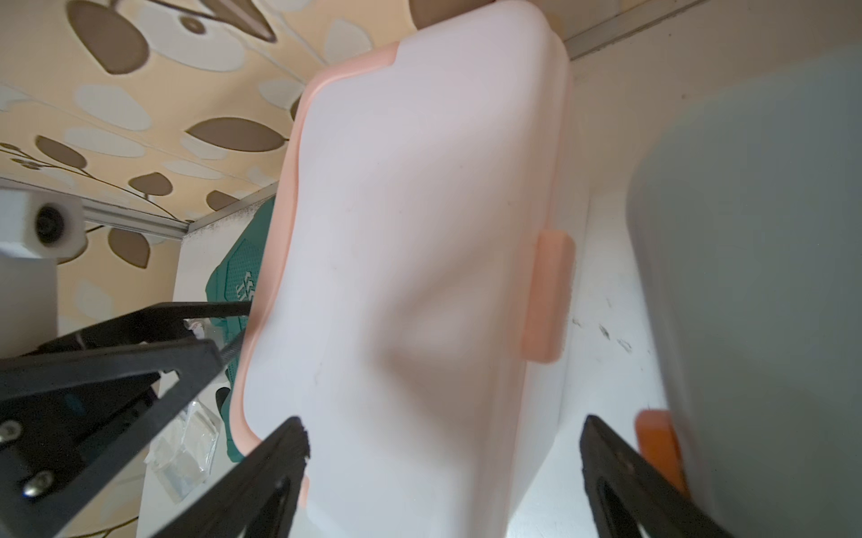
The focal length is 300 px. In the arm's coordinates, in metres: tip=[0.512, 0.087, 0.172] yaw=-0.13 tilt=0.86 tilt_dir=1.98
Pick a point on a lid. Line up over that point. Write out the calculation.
Lid: at (419, 232)
Going straight down, the gripper lands at: (450, 430)
Offset right in the image ≈ -0.012 m
Offset up in the image ≈ 0.067 m
Image right, in the arm's axes = (cos(yaw), sin(yaw)) = (cos(-0.13), sin(-0.13)) = (0.992, -0.130)
Image up, in the arm's axes = (-sin(yaw), cos(yaw)) = (0.130, 0.992)
Move = offset right × image right + offset up × image up = -0.012 × (0.992, -0.130) + 0.067 × (0.130, 0.992) = (-0.003, 0.068) m
Goal = tip + move = (0.512, 0.087) + (-0.003, 0.068) = (0.509, 0.155) m
Length of the move = √((-0.003)² + 0.068²) = 0.068 m
Lined up to begin with (within 0.02 m)? 0.068 ≥ 0.02, so no
